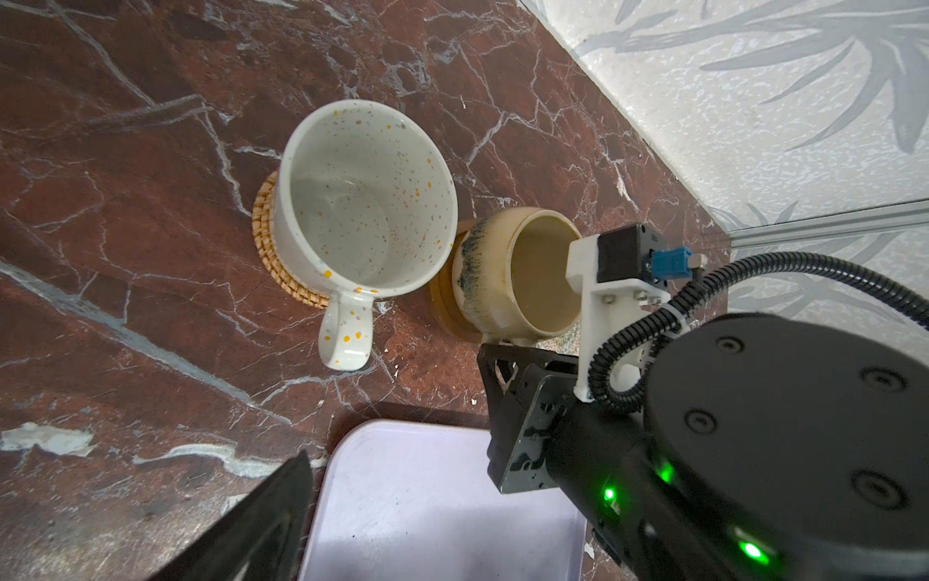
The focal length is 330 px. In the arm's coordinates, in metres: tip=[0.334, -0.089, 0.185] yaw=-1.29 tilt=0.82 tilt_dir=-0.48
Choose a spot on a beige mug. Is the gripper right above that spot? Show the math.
Beige mug: pixel (495, 305)
Spot straight below the gripper: (321, 384)
Gap right in the image: about 0.089 m
Gap up in the image: about 0.051 m
Image right, in the arm's axes = (cos(yaw), sin(yaw)) = (cos(-1.29), sin(-1.29)) = (0.277, -0.961)
Image up, in the arm's axes = (-sin(yaw), cos(yaw)) = (0.961, 0.277)
Move = gap right * image right + gap up * image up = 0.089 * (0.277, -0.961) + 0.051 * (0.961, 0.277) = (0.074, -0.071) m
Target = tip + move = (0.334, -0.089) + (0.074, -0.071) = (0.408, -0.160) m
Distance to move = sqrt(0.074^2 + (-0.071)^2) = 0.103 m
Lined up (within 0.02 m)? 0.103 >= 0.02, so no
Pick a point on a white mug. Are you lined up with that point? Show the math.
White mug: pixel (366, 202)
Spot straight below the gripper: (321, 384)
Gap right in the image: about 0.022 m
Gap up in the image: about 0.125 m
Image right, in the arm's axes = (cos(yaw), sin(yaw)) = (cos(-1.29), sin(-1.29)) = (0.277, -0.961)
Image up, in the arm's axes = (-sin(yaw), cos(yaw)) = (0.961, 0.277)
Move = gap right * image right + gap up * image up = 0.022 * (0.277, -0.961) + 0.125 * (0.961, 0.277) = (0.126, 0.013) m
Target = tip + move = (0.334, -0.089) + (0.126, 0.013) = (0.460, -0.076) m
Distance to move = sqrt(0.126^2 + 0.013^2) = 0.127 m
Lined up (within 0.02 m)? 0.127 >= 0.02, so no
